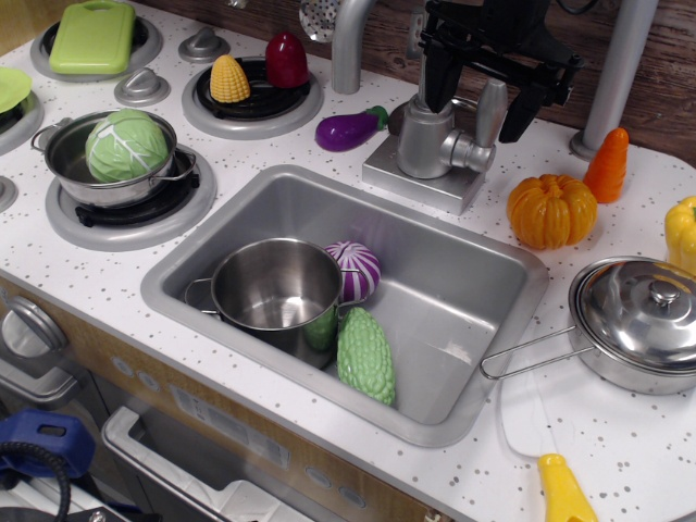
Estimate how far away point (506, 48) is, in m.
0.395
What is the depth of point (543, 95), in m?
0.404
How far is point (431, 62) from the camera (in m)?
0.430
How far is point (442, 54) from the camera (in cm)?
42.1
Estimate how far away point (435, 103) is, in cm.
45.2
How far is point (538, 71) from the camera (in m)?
0.401
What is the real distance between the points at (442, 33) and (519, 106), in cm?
6.8
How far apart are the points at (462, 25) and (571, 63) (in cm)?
7.0
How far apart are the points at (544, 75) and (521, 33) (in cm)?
2.9
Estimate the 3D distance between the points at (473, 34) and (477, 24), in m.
0.007
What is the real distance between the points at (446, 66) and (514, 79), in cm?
4.6
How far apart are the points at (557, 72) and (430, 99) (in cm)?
8.6
